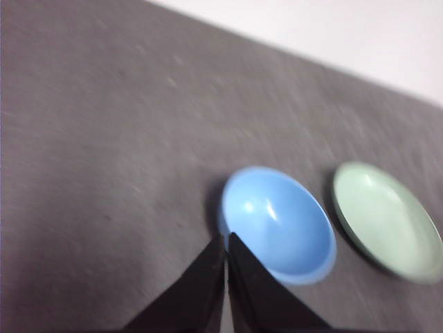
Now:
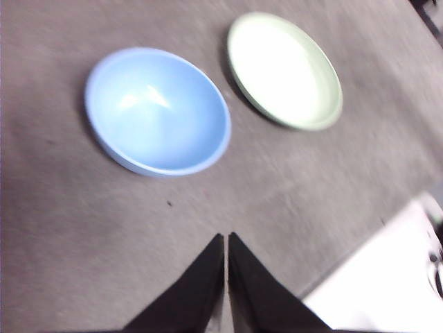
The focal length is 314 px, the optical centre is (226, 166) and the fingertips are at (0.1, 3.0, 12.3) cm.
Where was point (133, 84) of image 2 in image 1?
[255, 196]
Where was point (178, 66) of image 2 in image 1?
[295, 191]
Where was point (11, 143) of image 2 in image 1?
[152, 218]
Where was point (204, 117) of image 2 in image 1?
[309, 237]
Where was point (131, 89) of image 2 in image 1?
[252, 199]
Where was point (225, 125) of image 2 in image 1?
[330, 249]
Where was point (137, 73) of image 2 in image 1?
[260, 188]
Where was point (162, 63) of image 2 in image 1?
[282, 184]
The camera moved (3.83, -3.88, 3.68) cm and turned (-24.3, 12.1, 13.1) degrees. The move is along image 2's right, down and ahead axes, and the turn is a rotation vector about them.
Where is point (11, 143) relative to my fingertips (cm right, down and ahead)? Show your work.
Match in image 1: (152, 218)
Lens distortion: small
Without the rotation = (152, 218) rotated by (24.3, -12.1, -13.1) degrees = (75, 107)
Disparity in x = 75 - 11 = 64 px
Pixels from centre = 75 - 226 = -151 px
Depth = (focal length * move right - pixels from centre * move ahead) / disparity = (314 * 3.83 - (-151) * 3.68) / 64 = (1202.62 - (-555.68)) / 64 = 1758.3 / 64 = 27.5 cm
Right of the camera ≈ -18.7 cm
Down from the camera ≈ -2.1 cm
From the fingertips = (right, down, depth) - fingertips = (-18.7, -2.1, 27.5) - (0.1, 3.0, 12.3) = (-18.8, -5.1, 15.2) cm
Is that point where the fingertips would close? no
